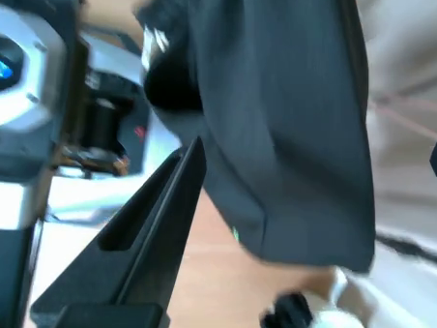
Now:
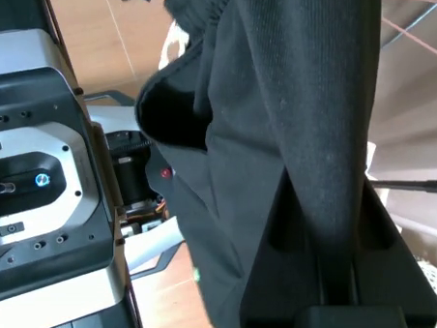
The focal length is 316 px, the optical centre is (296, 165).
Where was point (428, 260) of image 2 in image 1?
[359, 319]
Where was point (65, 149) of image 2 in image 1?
[38, 47]
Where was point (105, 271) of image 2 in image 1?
[23, 188]
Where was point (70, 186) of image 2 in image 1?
[27, 87]
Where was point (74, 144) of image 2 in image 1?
[54, 50]
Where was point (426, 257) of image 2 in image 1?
[359, 316]
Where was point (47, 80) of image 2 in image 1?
out of view
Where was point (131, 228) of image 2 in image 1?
[81, 172]
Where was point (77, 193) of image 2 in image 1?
[33, 99]
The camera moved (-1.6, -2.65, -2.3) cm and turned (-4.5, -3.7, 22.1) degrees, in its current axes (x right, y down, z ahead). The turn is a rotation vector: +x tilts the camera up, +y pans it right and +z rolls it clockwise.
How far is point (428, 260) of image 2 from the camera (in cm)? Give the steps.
Match in image 1: (359, 319)
Lens distortion: small
With the camera's turn undone = (359, 319) rotated by (4.5, 3.7, -22.1) degrees = (426, 255)
Disparity in y = 255 - 260 = -5 px, too small to triangulate
Estimated depth: about 117.7 cm
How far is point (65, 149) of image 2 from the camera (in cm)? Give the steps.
Match in image 1: (38, 47)
Lens distortion: too large to triangulate
Estimated depth: about 40.4 cm
